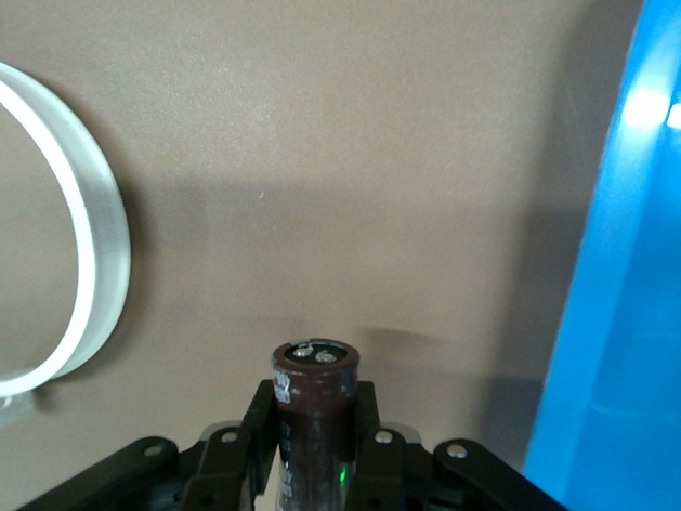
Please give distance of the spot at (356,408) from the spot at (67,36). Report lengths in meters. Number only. 0.196
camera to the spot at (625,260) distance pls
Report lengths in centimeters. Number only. 12.6
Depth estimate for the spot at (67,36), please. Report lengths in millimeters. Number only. 182
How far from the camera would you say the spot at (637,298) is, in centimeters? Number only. 15.5
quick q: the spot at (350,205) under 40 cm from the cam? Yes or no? Yes
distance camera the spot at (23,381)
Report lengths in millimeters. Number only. 194
